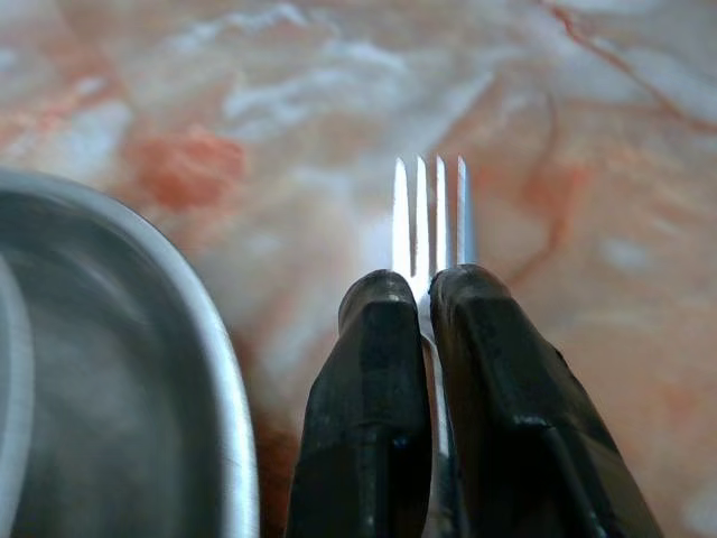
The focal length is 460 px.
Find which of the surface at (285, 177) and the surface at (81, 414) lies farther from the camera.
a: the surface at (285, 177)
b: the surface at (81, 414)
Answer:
a
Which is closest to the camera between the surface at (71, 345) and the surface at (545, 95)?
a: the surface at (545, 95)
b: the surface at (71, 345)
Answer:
b
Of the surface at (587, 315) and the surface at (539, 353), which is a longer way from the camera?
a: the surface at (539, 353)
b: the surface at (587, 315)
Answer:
b
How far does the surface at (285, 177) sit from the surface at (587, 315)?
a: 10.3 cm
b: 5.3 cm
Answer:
a
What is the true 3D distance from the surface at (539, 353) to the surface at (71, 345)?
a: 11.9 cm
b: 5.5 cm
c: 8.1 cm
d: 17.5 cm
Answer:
a
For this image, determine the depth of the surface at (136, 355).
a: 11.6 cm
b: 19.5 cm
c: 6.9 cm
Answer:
a
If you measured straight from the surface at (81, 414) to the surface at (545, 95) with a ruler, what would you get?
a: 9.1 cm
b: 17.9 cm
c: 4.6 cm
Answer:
b
